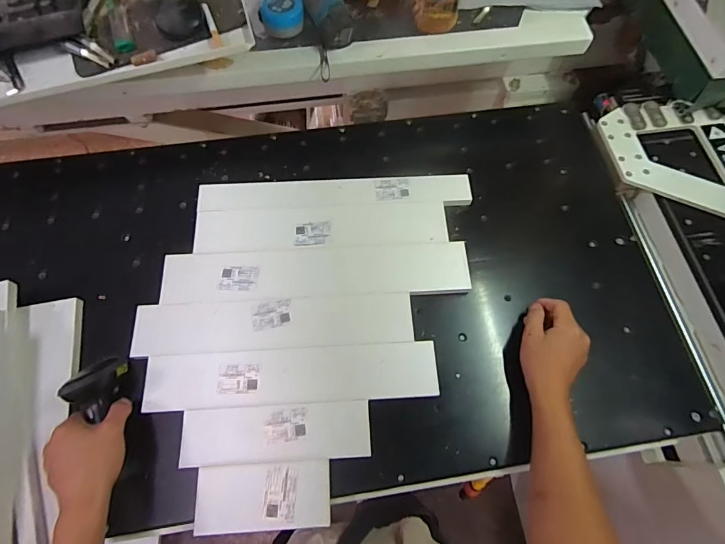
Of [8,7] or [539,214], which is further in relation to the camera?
[539,214]

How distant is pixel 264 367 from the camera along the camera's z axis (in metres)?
0.579

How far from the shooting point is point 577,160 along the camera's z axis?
0.737 m

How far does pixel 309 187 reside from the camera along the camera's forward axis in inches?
27.47

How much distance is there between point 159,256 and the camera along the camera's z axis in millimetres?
649

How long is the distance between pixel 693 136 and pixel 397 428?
760 millimetres

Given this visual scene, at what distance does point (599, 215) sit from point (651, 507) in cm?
49.9

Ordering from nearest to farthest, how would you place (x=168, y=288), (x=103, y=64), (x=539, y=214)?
(x=103, y=64)
(x=168, y=288)
(x=539, y=214)

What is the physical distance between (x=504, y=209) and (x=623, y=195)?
26.0cm

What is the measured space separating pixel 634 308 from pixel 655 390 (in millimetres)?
120

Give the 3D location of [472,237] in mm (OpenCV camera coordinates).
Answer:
(183, -57, 681)

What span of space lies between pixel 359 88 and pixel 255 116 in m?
0.740

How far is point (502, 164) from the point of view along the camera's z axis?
2.420 feet

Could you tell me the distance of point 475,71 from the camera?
1102mm

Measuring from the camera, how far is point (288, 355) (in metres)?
0.585

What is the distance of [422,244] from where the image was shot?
652 millimetres

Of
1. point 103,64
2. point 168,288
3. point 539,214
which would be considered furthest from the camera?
point 539,214

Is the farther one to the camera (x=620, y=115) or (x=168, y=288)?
(x=620, y=115)

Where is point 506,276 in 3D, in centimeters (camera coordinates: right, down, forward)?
(23.2, 0.8, 66.2)

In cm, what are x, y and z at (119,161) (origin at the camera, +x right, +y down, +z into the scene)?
(-42.7, -19.5, 72.5)

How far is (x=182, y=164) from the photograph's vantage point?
72.9 centimetres

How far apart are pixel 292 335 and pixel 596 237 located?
51.9 cm
